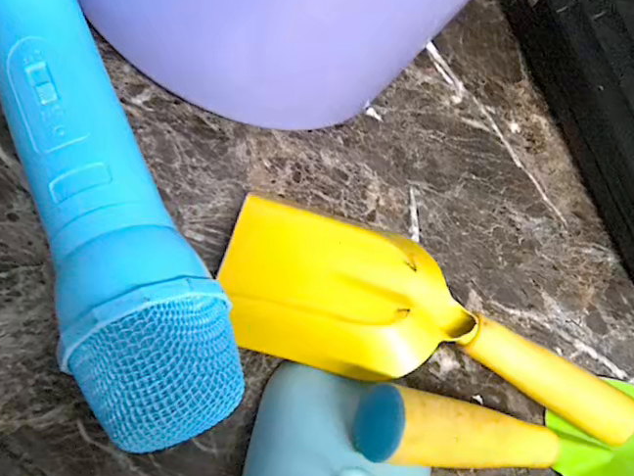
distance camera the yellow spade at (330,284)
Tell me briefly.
Depth: 25.1 centimeters.
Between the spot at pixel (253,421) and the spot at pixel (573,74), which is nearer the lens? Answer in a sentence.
Pretty sure it's the spot at pixel (253,421).
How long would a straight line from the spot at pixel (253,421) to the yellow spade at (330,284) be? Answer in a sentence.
That's roughly 5.4 centimeters.
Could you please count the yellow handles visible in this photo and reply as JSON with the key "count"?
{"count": 2}
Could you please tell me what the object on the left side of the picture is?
It is a bright blue toy microphone with a mesh-textured head.
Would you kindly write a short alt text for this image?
Colourful plastic toys, including a blue microphone and a yellow shovel, lie on a brown marbled surface.
